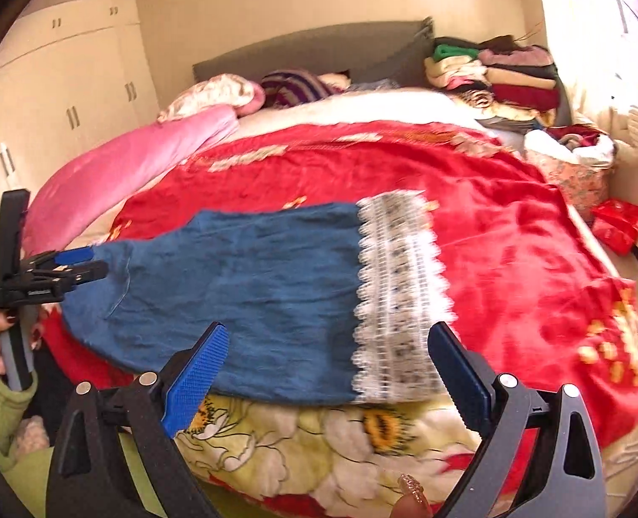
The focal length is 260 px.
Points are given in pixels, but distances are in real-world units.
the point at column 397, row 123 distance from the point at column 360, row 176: 33.1 centimeters
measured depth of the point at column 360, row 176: 39.1 centimeters
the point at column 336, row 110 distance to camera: 97.8 centimeters
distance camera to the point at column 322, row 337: 18.4 centimeters
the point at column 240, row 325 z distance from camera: 19.8 centimeters
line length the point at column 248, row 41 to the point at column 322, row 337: 257.5 centimeters
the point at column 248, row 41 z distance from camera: 165.9 centimeters
